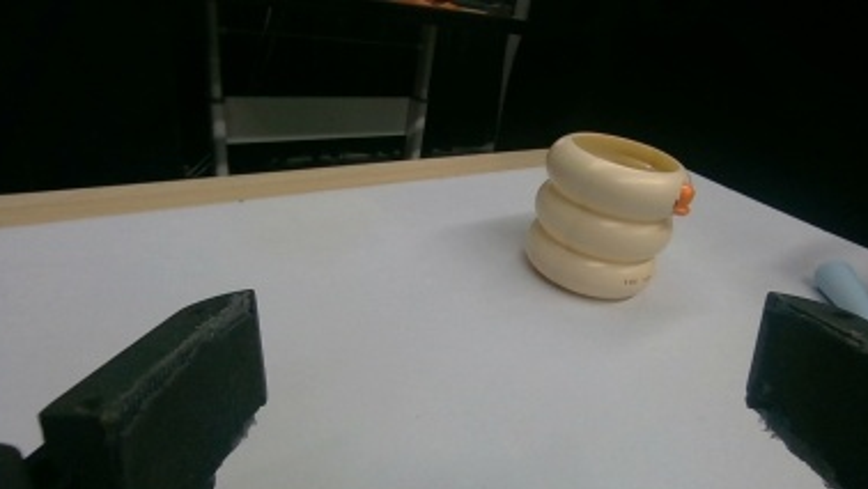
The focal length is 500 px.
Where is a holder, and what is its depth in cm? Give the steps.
Pixel: (611, 219)
Edges: (539, 195), (669, 238)
Apparent span = √((669 − 539)² + (238 − 195)²) = 137 px
Real span ≈ 9.6 cm
Distance from the camera = focal length × real span ÷ apparent span = 500 × 9.6 ÷ 137 = 35.0 cm
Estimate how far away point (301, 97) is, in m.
1.670
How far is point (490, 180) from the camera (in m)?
0.532
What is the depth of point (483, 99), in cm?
244.6
